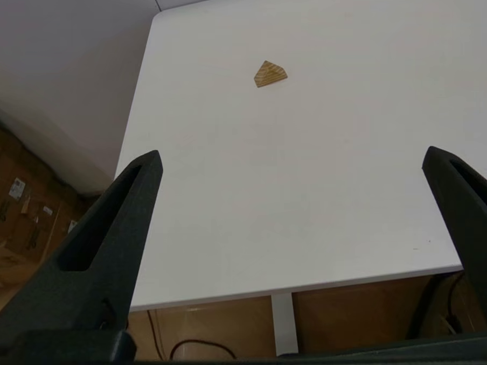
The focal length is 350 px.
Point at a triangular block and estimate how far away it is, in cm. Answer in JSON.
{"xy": [270, 75], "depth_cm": 51.4}
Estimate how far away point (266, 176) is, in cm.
42.8
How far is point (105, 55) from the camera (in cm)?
79.2
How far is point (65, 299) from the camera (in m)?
0.067
